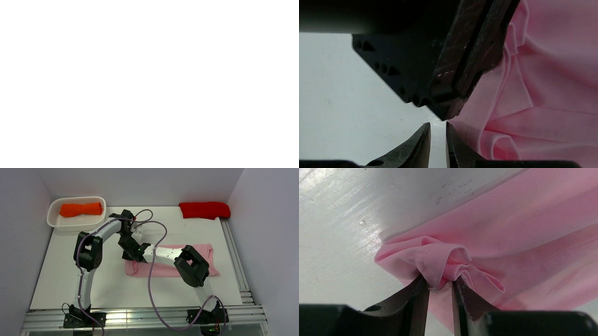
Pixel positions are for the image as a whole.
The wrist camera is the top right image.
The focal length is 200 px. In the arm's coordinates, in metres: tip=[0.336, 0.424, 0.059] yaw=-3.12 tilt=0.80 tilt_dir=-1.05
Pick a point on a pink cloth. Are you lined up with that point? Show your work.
Pink cloth: pixel (539, 85)
Going straight down, the gripper lands at: (457, 116)
Offset right in the image: about 0.067 m
Offset up in the image: about 0.032 m
Image right, in the arm's axes = (cos(yaw), sin(yaw)) = (cos(-3.12), sin(-3.12)) = (-1.000, -0.022)
Image up, in the arm's axes = (-sin(yaw), cos(yaw)) = (0.022, -1.000)
Move = offset right * image right + offset up * image up = 0.067 * (-1.000, -0.022) + 0.032 * (0.022, -1.000) = (-0.066, -0.033) m
New position = tip + move = (0.336, 0.424) + (-0.066, -0.033) = (0.270, 0.391) m
Distance to move = sqrt((-0.066)^2 + (-0.033)^2) = 0.074 m
Lined up (within 0.02 m)? 0.074 >= 0.02, so no
